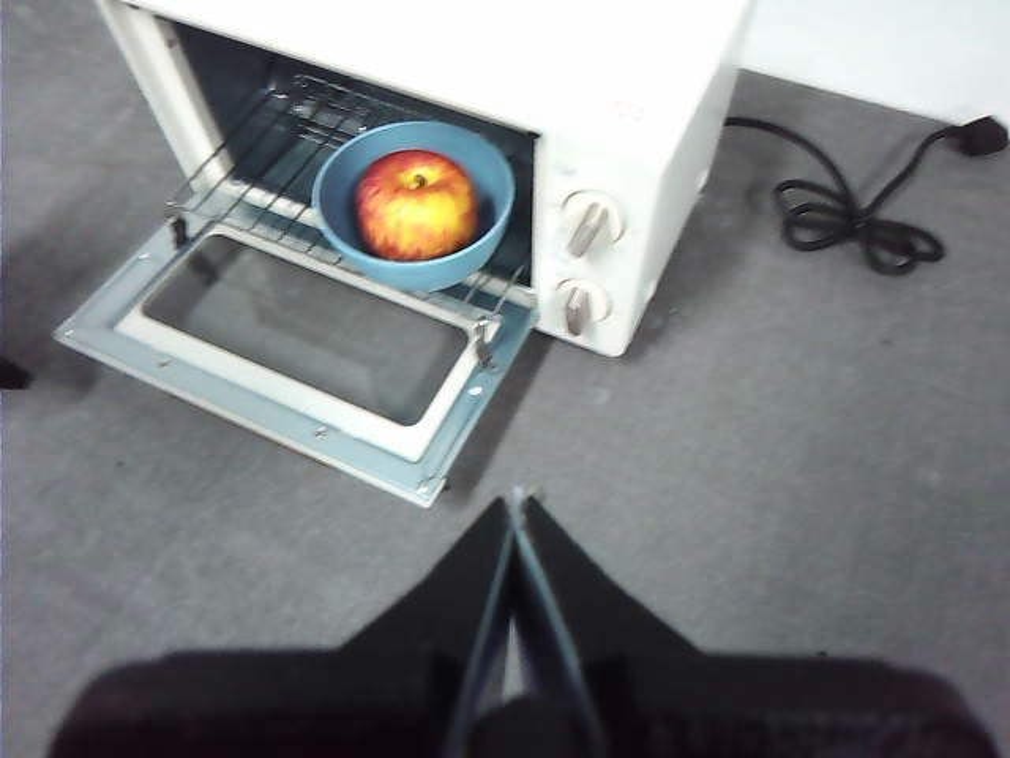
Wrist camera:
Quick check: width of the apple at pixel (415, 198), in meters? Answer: 0.071 m.
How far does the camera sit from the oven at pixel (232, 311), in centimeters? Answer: 55.0 cm.
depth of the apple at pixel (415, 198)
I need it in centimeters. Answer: 41.2 cm.
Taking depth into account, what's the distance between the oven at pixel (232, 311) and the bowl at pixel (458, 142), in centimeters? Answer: 23.5 cm.
